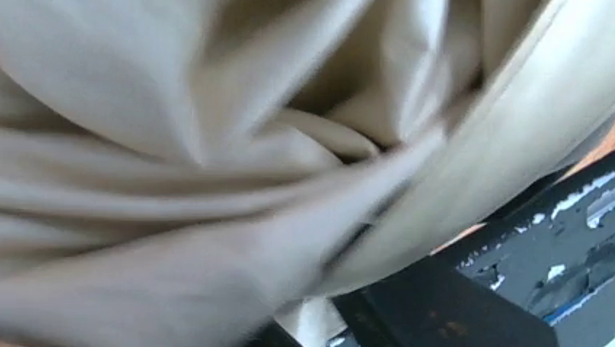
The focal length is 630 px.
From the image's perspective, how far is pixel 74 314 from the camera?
0.239ft

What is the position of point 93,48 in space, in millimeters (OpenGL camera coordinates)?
(-23, 13, -65)

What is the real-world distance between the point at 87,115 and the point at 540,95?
0.051m

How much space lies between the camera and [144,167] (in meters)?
0.073

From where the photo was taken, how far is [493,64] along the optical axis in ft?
0.241

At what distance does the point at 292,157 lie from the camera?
73mm

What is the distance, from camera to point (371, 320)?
12.6 centimetres

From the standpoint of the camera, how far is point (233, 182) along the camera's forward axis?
0.242 feet

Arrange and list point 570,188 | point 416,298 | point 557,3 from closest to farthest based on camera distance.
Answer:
1. point 557,3
2. point 416,298
3. point 570,188

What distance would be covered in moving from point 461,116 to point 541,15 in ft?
0.042

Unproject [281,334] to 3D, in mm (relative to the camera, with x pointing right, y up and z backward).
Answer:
(-4, -26, -99)

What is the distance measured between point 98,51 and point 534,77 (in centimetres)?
4.7

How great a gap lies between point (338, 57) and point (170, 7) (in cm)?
2.1

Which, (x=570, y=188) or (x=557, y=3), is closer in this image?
(x=557, y=3)

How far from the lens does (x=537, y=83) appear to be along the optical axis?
0.239ft

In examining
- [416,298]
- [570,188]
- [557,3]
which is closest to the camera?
[557,3]

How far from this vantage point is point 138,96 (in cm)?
6.7

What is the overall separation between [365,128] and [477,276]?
17.6 centimetres

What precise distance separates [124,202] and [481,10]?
4.6cm

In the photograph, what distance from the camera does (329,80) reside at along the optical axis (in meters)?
0.077

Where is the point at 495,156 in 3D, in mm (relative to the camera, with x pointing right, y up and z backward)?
(22, 2, -77)

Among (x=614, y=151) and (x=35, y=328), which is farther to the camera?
(x=614, y=151)
